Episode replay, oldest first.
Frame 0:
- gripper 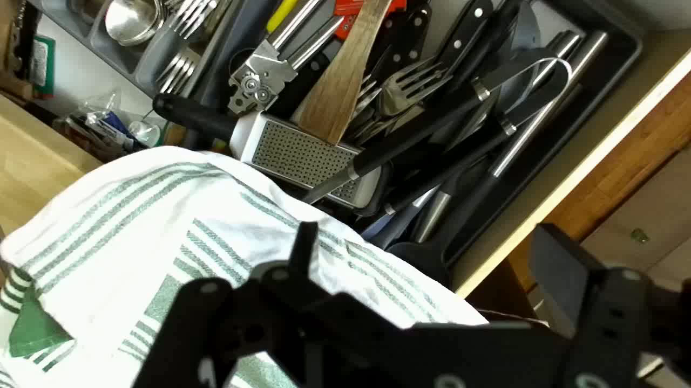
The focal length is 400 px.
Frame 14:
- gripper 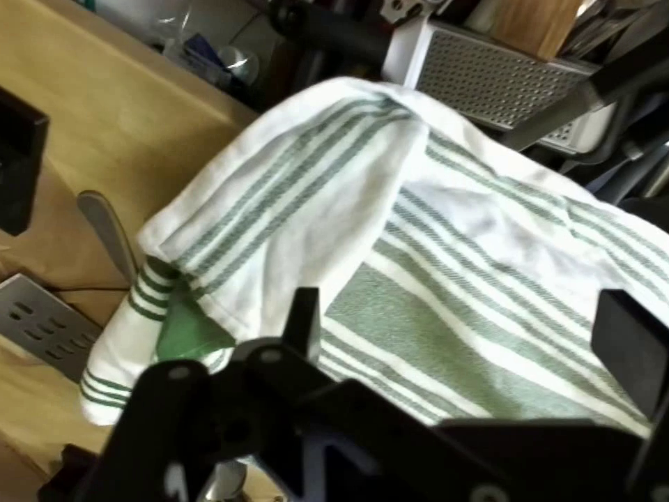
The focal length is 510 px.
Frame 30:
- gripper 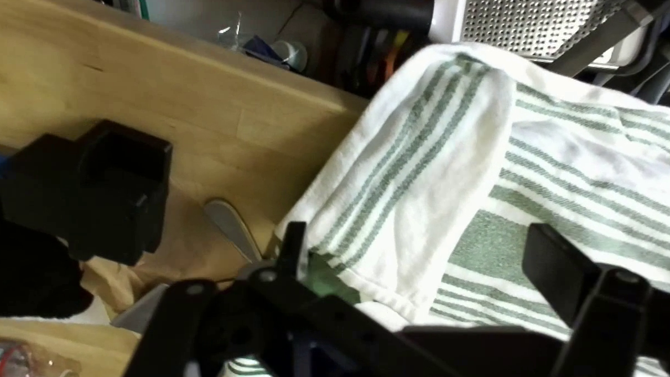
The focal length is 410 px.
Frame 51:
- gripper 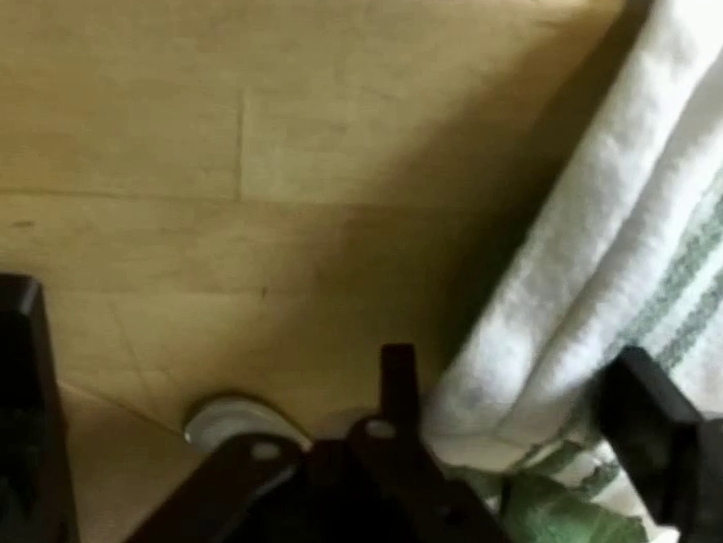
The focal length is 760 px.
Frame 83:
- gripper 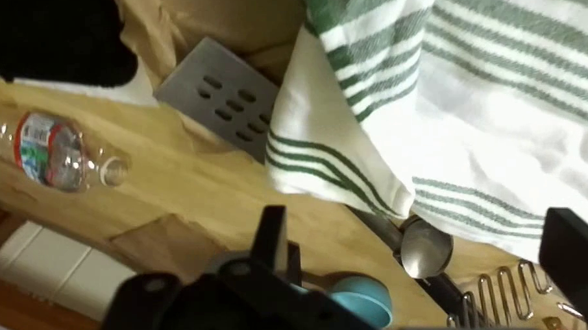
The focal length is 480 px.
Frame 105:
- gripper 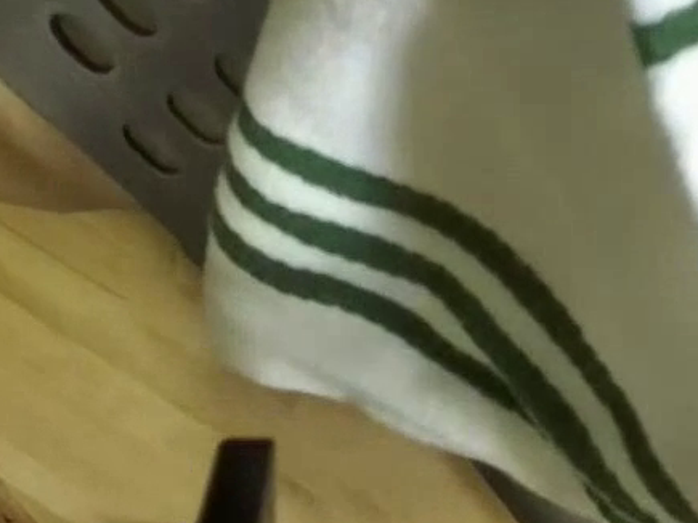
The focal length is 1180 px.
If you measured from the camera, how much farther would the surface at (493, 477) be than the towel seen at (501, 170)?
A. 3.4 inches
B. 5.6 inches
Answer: A
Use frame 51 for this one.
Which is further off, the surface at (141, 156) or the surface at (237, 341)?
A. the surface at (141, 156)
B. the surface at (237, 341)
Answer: B
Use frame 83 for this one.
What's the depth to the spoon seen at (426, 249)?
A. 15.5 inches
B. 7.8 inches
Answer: A
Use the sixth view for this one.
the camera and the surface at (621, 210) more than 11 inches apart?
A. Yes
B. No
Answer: B
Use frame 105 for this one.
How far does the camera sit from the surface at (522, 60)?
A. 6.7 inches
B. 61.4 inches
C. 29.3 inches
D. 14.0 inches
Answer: A
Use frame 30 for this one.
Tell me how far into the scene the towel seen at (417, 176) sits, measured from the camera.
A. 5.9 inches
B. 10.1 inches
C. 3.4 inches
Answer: B
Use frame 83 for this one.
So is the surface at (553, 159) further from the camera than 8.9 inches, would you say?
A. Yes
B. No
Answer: A
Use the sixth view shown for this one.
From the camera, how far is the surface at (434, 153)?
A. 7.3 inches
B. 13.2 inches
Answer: A
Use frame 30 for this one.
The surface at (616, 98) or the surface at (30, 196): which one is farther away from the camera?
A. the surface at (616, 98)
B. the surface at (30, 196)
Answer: A
